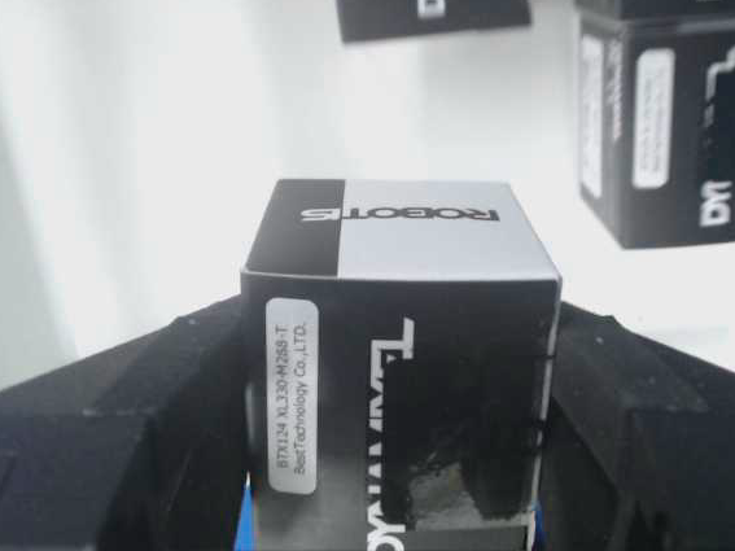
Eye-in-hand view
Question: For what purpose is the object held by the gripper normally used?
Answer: Packaging and protecting a product

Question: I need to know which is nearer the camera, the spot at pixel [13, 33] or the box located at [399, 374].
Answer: The box located at [399, 374] sits closer.

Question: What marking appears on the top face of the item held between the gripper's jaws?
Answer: The ROBOTIS brand name

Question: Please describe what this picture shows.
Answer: A gripper with dark jaws holds a black and silver ROBOTIS box above a white surface, with other dark boxes partly visible in the background.

